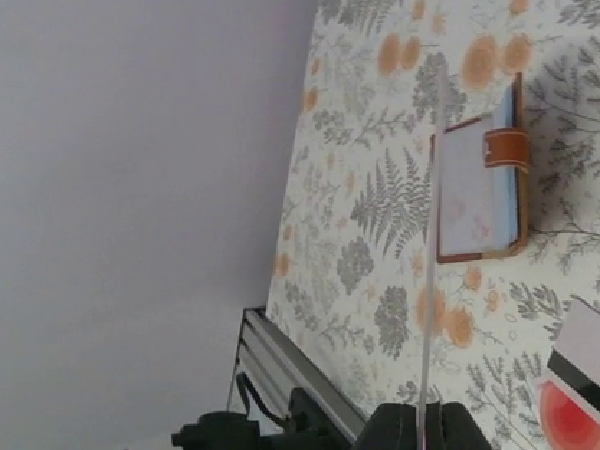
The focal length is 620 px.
> Distance of the spot at pixel x=137, y=26 from the lens? (in centimetres) Roughly is fine.
75
> please estimate depth for the spot at pixel x=187, y=387
(in centimetres) Roughly is fine.
88
> Which one is farther, camera-wise: the spot at pixel x=74, y=370 or the spot at pixel x=445, y=118?
spot at pixel x=74, y=370
> How far would I have to move to get from the spot at pixel x=186, y=345 to the spot at pixel x=137, y=26 in a straight line? (in centimetres) Roughly is fine.
41
